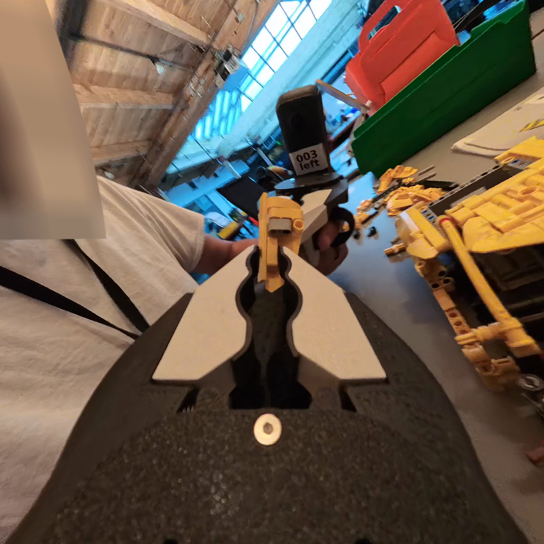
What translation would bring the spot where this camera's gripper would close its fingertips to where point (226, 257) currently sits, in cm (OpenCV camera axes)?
(-9.8, -1.7, 34.0)

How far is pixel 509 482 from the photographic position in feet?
0.312

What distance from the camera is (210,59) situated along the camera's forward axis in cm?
412.5

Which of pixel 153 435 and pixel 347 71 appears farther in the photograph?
pixel 347 71

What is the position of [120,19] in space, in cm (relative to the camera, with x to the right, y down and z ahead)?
(-185.3, -309.2, 279.7)

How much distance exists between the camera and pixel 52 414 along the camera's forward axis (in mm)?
200

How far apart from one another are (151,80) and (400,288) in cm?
536.0

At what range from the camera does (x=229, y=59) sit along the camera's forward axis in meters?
3.913

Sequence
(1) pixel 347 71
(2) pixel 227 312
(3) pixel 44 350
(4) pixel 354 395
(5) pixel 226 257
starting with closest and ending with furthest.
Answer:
1. (4) pixel 354 395
2. (2) pixel 227 312
3. (3) pixel 44 350
4. (5) pixel 226 257
5. (1) pixel 347 71

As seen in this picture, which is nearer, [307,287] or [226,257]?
[307,287]

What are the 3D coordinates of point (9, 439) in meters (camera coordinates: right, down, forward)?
(-0.203, 0.129, 0.176)

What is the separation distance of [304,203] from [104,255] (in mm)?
266

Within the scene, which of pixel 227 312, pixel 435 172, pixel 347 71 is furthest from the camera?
pixel 347 71

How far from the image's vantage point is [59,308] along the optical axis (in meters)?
0.244

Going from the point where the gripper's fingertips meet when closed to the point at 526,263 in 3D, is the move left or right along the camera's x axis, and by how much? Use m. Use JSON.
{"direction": "right", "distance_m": 0.145}

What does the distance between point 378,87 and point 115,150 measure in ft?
16.760

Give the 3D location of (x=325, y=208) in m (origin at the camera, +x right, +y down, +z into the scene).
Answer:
(0.044, -0.052, 0.187)

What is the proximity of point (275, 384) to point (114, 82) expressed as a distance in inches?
194.14

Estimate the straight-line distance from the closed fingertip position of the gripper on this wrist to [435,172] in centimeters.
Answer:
34.7

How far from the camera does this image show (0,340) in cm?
20.1

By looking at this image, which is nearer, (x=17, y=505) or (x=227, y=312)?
(x=227, y=312)

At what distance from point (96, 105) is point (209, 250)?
13.650 feet

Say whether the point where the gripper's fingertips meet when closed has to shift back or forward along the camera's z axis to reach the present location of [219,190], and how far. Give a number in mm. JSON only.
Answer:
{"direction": "forward", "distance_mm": 1030}

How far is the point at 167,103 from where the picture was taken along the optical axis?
4194 mm

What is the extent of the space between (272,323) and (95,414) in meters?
0.255

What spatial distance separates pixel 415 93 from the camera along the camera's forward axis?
0.408 m

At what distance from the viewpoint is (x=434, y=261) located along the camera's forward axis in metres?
0.174
